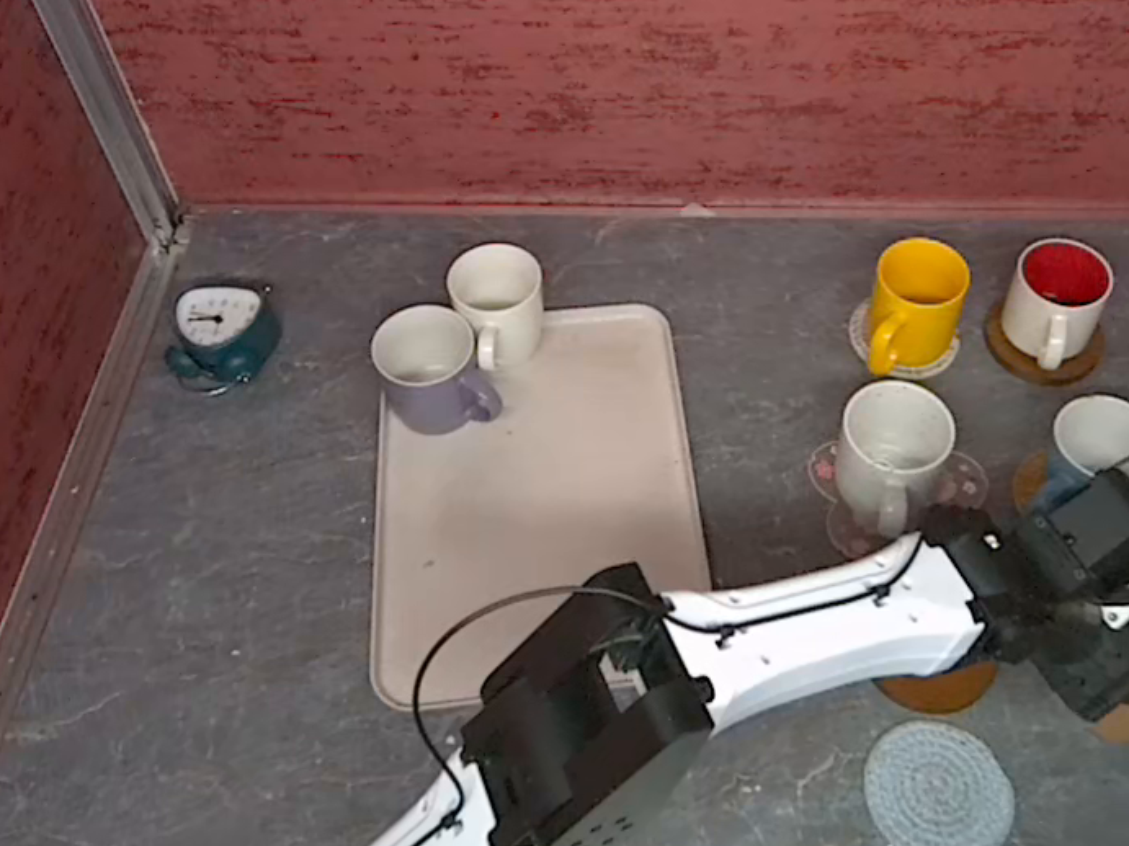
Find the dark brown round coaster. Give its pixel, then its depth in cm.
(995, 340), 112.5 cm
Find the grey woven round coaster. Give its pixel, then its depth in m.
(935, 796), 0.862 m
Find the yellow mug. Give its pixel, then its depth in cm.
(920, 284), 109.0 cm
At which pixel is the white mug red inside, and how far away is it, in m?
(1061, 288), 1.091 m
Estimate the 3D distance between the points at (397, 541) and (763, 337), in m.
0.39
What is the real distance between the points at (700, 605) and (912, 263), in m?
0.56
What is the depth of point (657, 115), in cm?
117.1
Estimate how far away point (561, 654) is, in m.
0.57
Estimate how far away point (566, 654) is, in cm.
57.1
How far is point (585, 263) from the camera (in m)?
1.21
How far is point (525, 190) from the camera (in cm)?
126.5
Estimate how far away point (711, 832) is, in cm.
84.9
